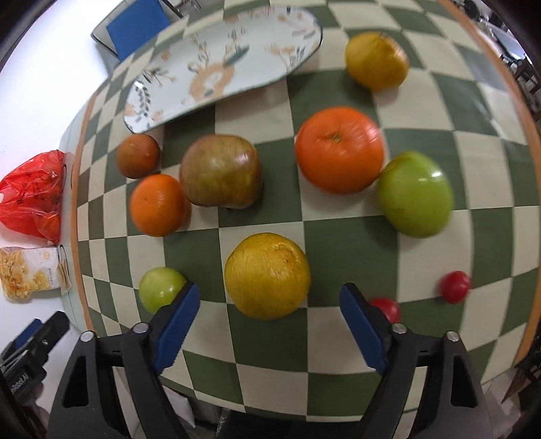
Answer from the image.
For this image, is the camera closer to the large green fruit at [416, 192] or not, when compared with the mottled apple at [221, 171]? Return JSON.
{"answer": true}
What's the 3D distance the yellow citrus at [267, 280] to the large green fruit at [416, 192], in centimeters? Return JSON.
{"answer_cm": 10.1}
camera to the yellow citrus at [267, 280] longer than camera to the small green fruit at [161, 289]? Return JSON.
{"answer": false}
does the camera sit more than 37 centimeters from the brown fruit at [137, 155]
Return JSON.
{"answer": false}
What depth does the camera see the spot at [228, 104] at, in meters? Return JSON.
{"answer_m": 0.177}
